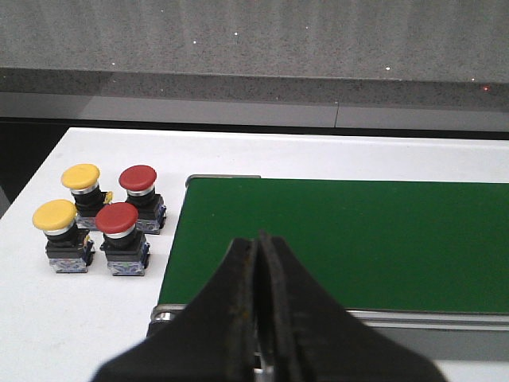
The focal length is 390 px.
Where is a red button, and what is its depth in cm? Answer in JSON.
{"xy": [137, 178], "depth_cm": 40.4}
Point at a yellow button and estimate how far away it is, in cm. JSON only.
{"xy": [56, 215], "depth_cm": 36.3}
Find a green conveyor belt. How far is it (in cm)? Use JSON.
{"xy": [390, 246], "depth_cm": 34.3}
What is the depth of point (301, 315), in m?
0.07
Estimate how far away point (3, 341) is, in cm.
34.7
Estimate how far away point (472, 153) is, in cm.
55.8
